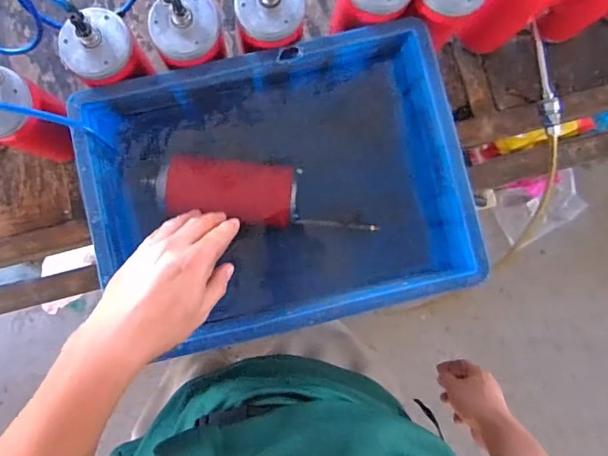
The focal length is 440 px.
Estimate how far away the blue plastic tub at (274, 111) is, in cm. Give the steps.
Endpoints: (90, 238), (462, 152)
Physical size ≈ 45.2 cm
Size in the image = √((462 - 90)² + (238 - 152)²) = 382 px
Distance = focal length · physical size / size in the image = 440 · 45.2 / 382 = 52.1 cm
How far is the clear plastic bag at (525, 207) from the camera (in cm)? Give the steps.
Endpoints: (497, 224), (577, 189)
Physical size ≈ 27.4 cm
Size in the image = √((577 - 497)² + (224 - 189)²) = 87 px
Distance = focal length · physical size / size in the image = 440 · 27.4 / 87 = 138.6 cm
